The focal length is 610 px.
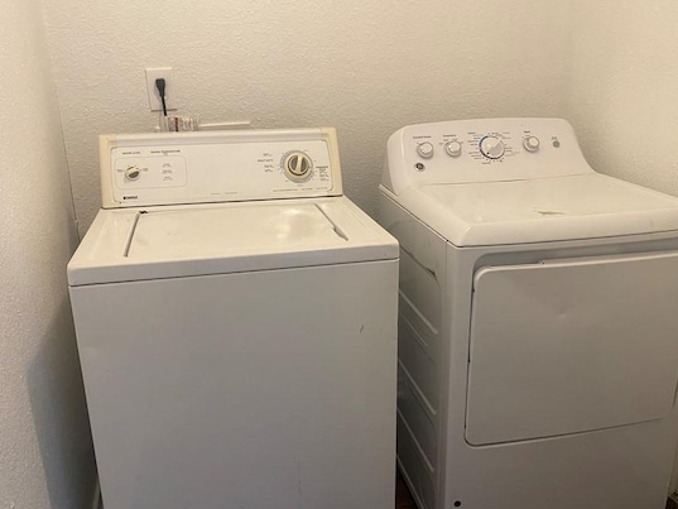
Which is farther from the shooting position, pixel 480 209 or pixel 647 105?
pixel 647 105

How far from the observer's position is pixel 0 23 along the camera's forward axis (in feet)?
3.89

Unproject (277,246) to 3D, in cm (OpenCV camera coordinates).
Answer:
(-12, -1, 116)

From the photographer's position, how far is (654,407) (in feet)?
4.76

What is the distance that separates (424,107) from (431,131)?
271 millimetres

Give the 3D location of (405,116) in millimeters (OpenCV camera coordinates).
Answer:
(210, -431, 1936)

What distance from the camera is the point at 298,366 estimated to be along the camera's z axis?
1.21 meters

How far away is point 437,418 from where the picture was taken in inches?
56.0

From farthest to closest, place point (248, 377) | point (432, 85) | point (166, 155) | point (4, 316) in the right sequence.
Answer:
point (432, 85), point (166, 155), point (248, 377), point (4, 316)

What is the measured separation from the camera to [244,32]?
1.76m

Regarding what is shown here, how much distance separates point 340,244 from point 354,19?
0.93 meters

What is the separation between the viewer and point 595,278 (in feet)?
4.26

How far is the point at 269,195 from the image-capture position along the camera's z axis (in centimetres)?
159

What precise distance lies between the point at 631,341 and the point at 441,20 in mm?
1094

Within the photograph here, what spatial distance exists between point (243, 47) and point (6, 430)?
3.99 feet

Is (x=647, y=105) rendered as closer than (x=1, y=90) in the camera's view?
No

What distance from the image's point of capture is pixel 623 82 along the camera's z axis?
5.62 ft

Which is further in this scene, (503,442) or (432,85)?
(432,85)

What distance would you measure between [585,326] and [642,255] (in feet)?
0.64

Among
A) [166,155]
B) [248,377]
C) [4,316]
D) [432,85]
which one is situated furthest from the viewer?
[432,85]

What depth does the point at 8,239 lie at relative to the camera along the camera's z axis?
3.51 feet

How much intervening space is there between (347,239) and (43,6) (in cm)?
110

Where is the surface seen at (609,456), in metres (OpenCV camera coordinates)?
(0.66, 0.49, 1.47)
